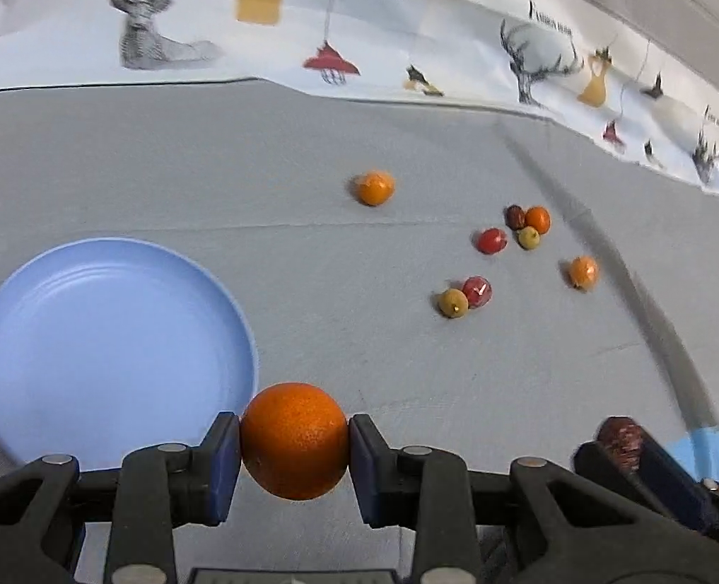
Question: Depth reading at point [73, 206]?
A. 40cm B. 80cm C. 159cm D. 20cm
Answer: A

Question: How far from the camera would you say point [119, 505] is?
A. 31cm B. 15cm C. 7cm D. 4cm
Answer: C

Question: If I'm looking through this camera, how far away is point [249, 488]?
A. 65cm B. 125cm C. 34cm D. 242cm
Answer: C

Question: What distance separates point [681, 42] from the camera?
A. 82cm B. 455cm C. 257cm D. 145cm
Answer: A

Question: How far is point [616, 581] from point [73, 206]?
A. 79cm B. 45cm
Answer: B

Question: depth of point [616, 581]
A. 17cm B. 10cm C. 3cm D. 6cm
Answer: D

